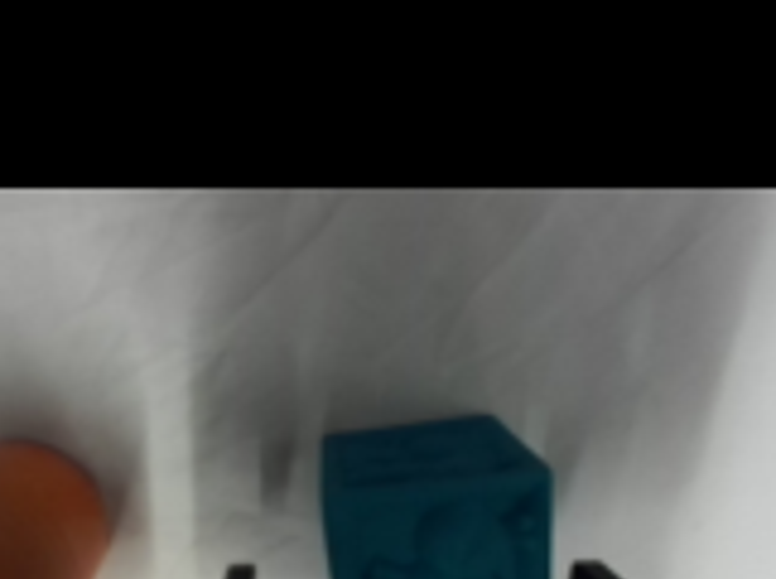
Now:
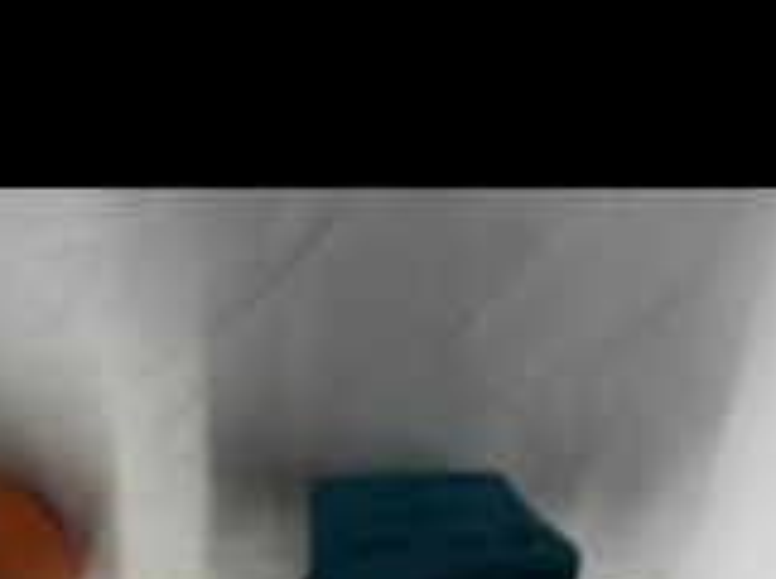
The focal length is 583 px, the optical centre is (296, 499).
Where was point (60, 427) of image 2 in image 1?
[93, 395]
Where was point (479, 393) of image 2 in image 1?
[482, 357]
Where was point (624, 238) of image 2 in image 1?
[617, 208]
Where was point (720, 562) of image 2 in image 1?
[711, 514]
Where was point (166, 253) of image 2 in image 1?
[189, 231]
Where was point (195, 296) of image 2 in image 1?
[216, 271]
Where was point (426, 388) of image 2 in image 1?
[432, 353]
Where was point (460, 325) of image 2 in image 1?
[463, 293]
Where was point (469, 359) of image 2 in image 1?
[472, 325]
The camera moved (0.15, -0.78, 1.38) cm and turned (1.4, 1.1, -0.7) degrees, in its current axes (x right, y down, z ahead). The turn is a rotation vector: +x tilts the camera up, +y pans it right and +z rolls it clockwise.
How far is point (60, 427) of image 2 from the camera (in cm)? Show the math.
Match in image 1: (93, 395)
Lens distortion: small
Without the rotation = (93, 395) rotated by (-1.4, -1.1, 0.7) degrees = (82, 406)
Disparity in x = 82 − 60 = 22 px
Pixels from centre = 82 − 296 = -214 px
Depth = (focal length × move right − pixels from centre × move ahead) ÷ disparity = (583 × 0.15 − (-214) × 1.38) ÷ 22 = (87.45 − (-295.32)) ÷ 22 = 382.77 ÷ 22 = 17.4 cm
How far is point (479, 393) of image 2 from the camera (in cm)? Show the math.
Match in image 1: (482, 357)
Lens distortion: small
Without the rotation = (482, 357) rotated by (-1.4, -1.1, 0.7) degrees = (470, 375)
Disparity in y = 375 − 393 = -18 px
Pixels from centre = 375 − 499 = -124 px
Depth = (focal length × move down − pixels from centre × move ahead) ÷ disparity = (583 × (-0.78) − (-124) × 1.38) ÷ (-18) = (-454.74 − (-171.12)) ÷ (-18) = -283.62 ÷ (-18) = 15.8 cm
